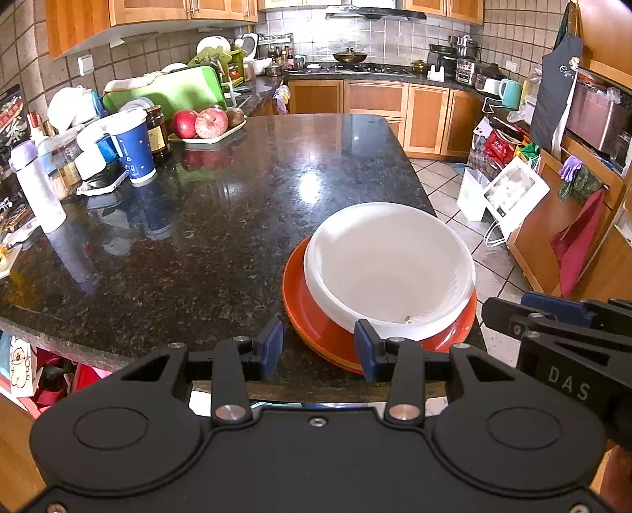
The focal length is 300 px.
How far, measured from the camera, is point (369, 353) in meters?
0.103

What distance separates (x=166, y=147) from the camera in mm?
564

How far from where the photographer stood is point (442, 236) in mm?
234

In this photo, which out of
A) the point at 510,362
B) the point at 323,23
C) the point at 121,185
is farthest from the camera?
the point at 323,23

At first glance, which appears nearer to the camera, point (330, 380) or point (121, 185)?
point (330, 380)

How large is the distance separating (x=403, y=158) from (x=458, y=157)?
259.9cm

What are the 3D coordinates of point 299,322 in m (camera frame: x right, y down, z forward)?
(-0.016, 0.055, 0.245)

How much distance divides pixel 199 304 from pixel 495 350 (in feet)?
4.765

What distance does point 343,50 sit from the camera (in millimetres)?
2481

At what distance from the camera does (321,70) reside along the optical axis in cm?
232.9

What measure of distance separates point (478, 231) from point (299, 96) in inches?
74.18

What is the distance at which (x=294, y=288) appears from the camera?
10.83 inches

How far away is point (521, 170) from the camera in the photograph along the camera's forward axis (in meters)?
1.279

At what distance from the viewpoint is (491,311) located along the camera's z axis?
15.3cm

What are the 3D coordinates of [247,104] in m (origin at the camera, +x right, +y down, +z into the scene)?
(-0.400, -0.846, 1.449)

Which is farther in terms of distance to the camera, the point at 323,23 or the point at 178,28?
the point at 323,23

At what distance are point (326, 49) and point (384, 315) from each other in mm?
3124

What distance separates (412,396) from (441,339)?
196mm

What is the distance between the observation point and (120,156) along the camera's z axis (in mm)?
507

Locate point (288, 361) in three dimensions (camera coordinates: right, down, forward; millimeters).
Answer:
(-26, 91, 244)

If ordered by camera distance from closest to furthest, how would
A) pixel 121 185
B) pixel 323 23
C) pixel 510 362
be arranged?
pixel 121 185
pixel 510 362
pixel 323 23

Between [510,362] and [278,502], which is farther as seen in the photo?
[510,362]

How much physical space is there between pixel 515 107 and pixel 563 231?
111.6cm
